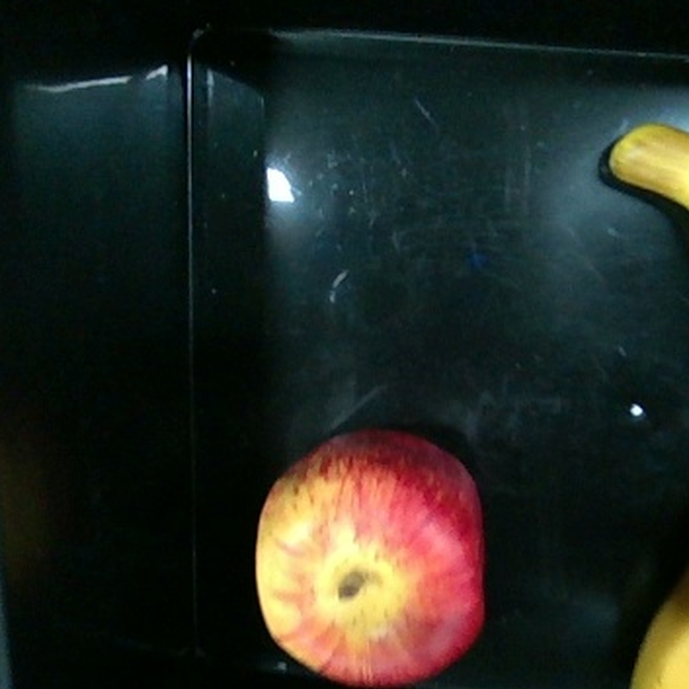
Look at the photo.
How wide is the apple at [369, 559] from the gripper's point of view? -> Edge to edge, the apple at [369, 559] spans 6.1 centimeters.
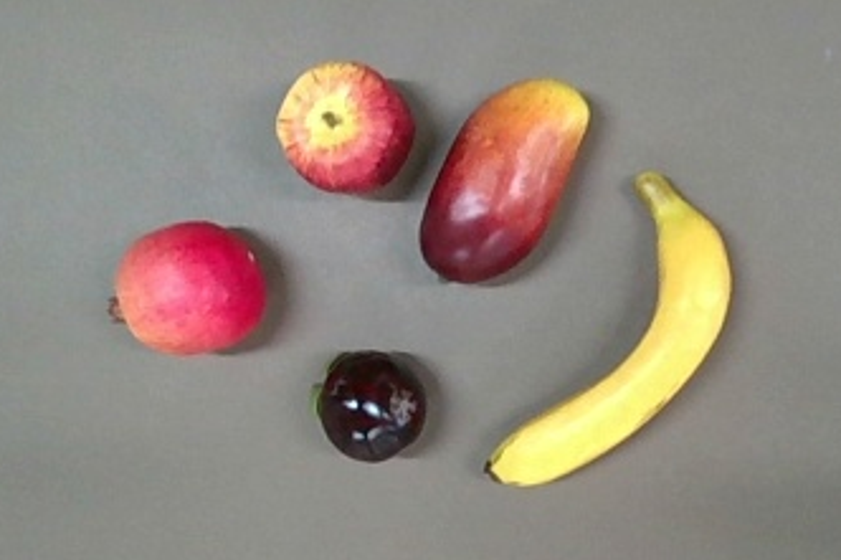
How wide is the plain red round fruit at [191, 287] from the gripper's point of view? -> Edge to edge, the plain red round fruit at [191, 287] spans 7.9 centimeters.
